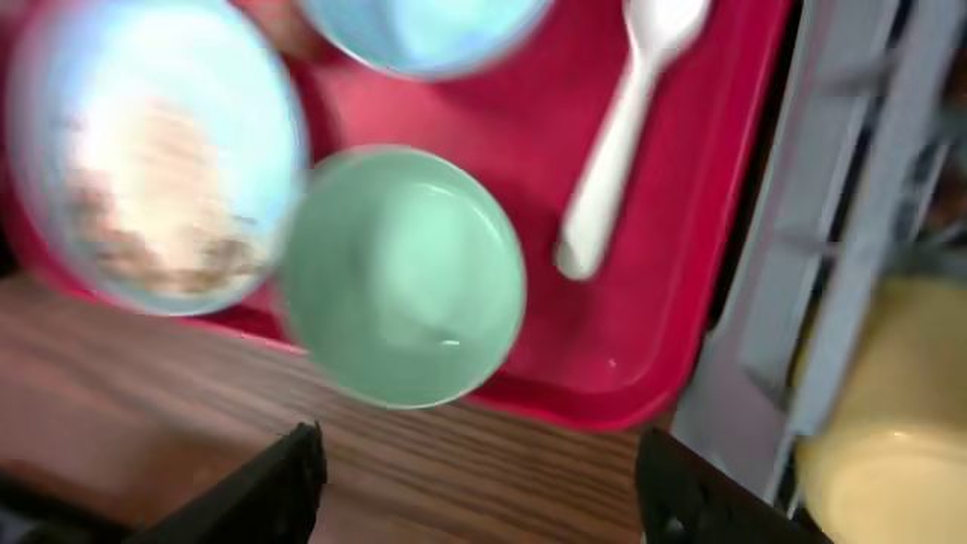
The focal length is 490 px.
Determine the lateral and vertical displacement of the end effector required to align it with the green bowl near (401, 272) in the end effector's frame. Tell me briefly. You'd move 4.3 cm left and 4.1 cm down.
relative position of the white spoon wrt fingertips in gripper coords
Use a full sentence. The displacement from the fingertips to the white spoon in the end-effector frame is 6.5 cm right, 3.6 cm up and 16.3 cm forward.
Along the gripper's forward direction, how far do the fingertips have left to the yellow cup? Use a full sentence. In the pointing direction, the distance still to close between the jaws and the yellow cup is 2.8 cm.
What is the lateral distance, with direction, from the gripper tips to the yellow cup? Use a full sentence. The side-to-side move that centers the gripper on the yellow cup is 11.0 cm right.
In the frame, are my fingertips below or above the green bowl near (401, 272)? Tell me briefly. The fingertips appear below the green bowl near (401, 272) in the frame.
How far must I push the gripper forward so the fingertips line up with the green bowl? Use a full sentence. Projected onto the approach axis, the distance from the fingertips to the green bowl comes to 17.0 cm.
